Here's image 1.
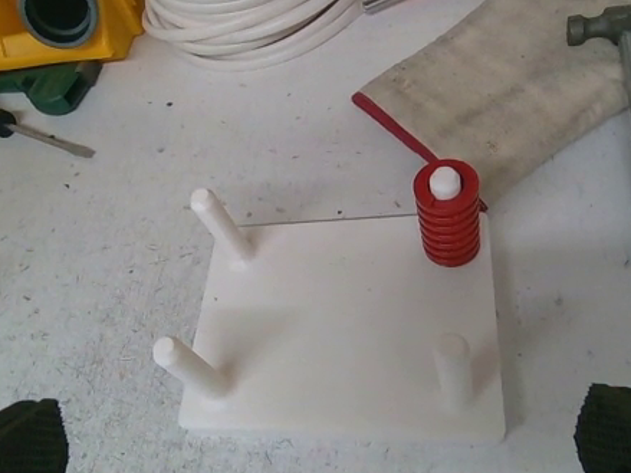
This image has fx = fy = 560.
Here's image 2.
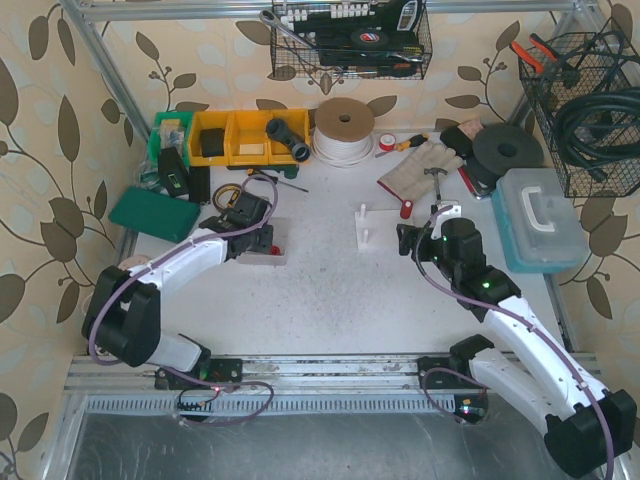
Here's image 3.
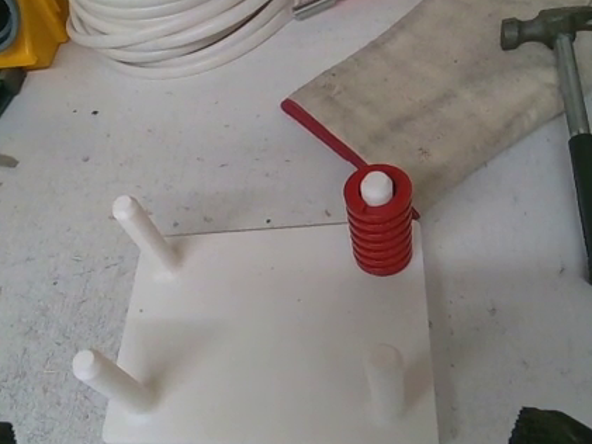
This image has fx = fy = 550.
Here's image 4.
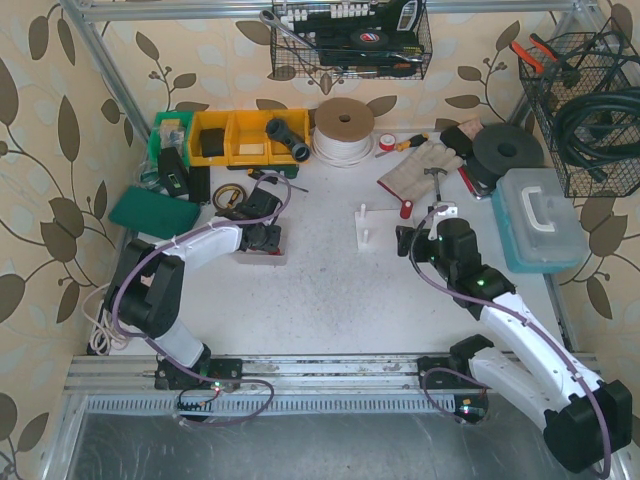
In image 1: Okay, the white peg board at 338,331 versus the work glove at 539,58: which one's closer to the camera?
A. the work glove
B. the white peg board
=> B.
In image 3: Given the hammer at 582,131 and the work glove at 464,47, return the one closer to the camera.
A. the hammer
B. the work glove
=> A.
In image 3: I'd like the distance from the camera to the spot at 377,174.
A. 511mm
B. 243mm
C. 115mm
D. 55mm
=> B.
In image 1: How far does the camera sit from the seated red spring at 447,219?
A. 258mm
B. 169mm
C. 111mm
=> A.
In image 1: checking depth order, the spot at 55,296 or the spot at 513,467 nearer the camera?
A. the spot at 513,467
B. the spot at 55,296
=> A.
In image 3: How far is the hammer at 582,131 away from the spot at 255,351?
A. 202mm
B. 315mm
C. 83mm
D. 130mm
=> A.
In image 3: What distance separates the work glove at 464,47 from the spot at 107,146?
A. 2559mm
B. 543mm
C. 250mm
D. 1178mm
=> C.
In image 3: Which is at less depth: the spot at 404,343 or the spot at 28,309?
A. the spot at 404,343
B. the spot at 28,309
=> A.
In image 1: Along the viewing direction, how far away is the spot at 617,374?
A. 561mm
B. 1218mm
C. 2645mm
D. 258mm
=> D.
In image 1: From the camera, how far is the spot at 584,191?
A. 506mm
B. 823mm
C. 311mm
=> C.
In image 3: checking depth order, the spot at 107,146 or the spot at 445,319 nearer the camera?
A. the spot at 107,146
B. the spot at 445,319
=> B.
